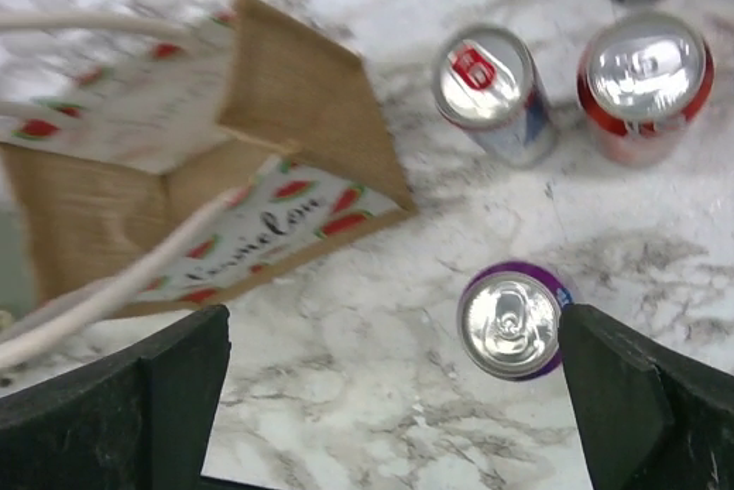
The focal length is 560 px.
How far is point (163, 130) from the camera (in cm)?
42.0
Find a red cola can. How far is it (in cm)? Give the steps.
Pixel: (645, 69)
Opposite edges: (586, 50), (691, 120)
Size in pixels = √((691 − 586)² + (120 − 50)²) = 126 px
Actual size ≈ 6.2 cm
Distance from the camera = focal length × actual size / size in pixels = 560 × 6.2 / 126 = 27.6 cm
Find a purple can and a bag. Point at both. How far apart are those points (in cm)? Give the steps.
Purple can: pixel (513, 302), depth ≈ 28.8 cm
Bag: pixel (212, 161), depth ≈ 48.0 cm
Gap in the image plane ≈ 25.0 cm
Depth gap = 48.0 − 28.8 = 19.2 cm
Total distance = √(gap in the image plane² + depth gap²) = √(25.0² + 19.2²) = 31.5 cm
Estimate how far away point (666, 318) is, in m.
0.369
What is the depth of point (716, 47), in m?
0.361
